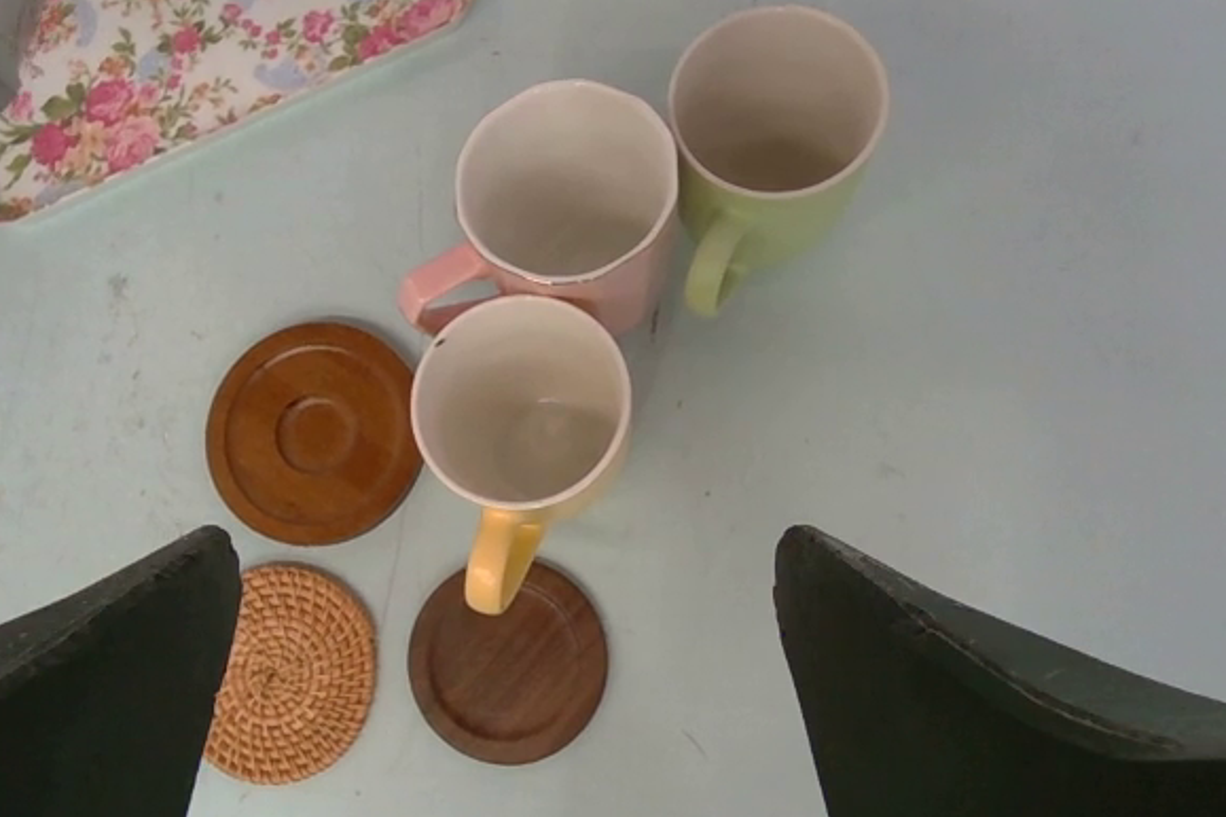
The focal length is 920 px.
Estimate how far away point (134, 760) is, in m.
0.11
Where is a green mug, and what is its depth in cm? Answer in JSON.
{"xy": [780, 85], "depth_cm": 37.2}
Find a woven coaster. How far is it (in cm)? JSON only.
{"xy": [295, 699], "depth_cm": 41.8}
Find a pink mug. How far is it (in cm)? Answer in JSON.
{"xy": [568, 157], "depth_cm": 36.7}
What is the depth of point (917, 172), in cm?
43.2
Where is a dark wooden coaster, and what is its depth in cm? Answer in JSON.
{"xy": [513, 667], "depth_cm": 40.5}
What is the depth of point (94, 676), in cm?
9.9
